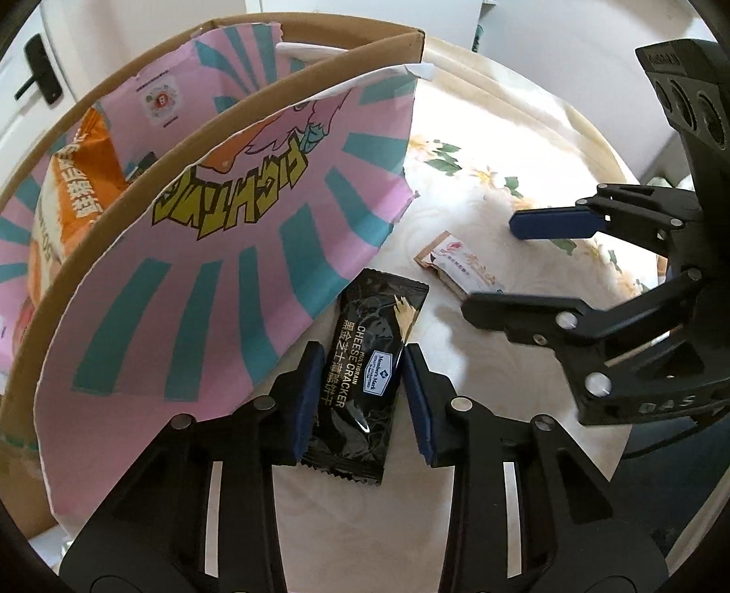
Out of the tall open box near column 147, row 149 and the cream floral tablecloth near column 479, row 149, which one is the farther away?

cream floral tablecloth

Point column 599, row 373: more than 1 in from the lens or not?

Yes

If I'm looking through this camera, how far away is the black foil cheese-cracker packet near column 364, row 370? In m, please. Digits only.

0.116

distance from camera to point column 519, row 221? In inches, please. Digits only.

5.6

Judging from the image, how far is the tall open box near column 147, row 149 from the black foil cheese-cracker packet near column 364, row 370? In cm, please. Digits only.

19.4

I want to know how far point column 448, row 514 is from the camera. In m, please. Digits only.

0.097

